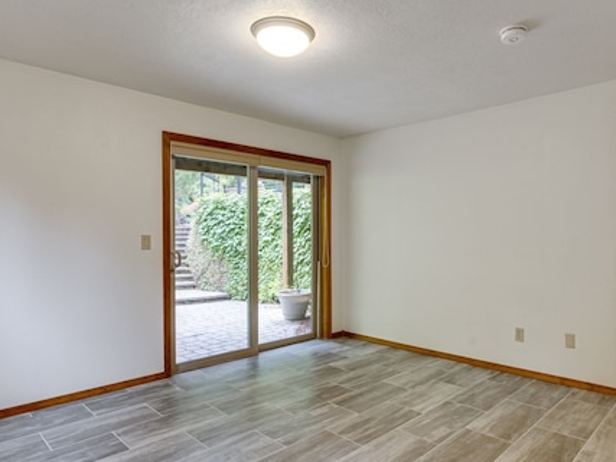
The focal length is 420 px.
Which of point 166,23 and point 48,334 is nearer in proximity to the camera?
point 166,23

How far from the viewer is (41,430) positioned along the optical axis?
9.27ft

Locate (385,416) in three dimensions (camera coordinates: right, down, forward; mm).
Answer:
(548, 1293, 2821)

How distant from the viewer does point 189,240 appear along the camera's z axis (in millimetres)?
4348

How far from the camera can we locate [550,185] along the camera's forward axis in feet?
11.4

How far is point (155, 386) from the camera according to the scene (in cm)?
364

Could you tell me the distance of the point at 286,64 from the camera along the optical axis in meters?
3.11

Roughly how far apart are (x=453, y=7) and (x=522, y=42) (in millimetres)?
660

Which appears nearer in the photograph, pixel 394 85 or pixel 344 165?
pixel 394 85

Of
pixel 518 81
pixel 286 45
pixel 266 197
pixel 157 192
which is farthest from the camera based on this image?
pixel 266 197

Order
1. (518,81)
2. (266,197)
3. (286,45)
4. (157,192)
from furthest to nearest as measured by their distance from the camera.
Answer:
1. (266,197)
2. (157,192)
3. (518,81)
4. (286,45)

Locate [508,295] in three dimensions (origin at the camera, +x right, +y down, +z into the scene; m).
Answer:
(1.87, 0.60, 3.73)

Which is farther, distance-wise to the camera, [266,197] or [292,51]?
[266,197]

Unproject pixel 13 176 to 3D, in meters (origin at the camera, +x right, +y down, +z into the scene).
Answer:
(-2.06, -0.37, 3.21)

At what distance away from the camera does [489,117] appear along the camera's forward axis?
3.92 metres

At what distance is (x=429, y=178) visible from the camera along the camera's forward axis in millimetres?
4419

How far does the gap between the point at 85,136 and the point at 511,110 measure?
3614 mm

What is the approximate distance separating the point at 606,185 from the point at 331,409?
9.03 feet

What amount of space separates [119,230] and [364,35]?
2.47 m

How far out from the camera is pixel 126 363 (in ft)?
12.0

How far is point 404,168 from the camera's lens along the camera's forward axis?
4671 mm

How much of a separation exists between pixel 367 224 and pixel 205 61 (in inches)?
106

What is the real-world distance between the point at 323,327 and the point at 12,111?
144 inches
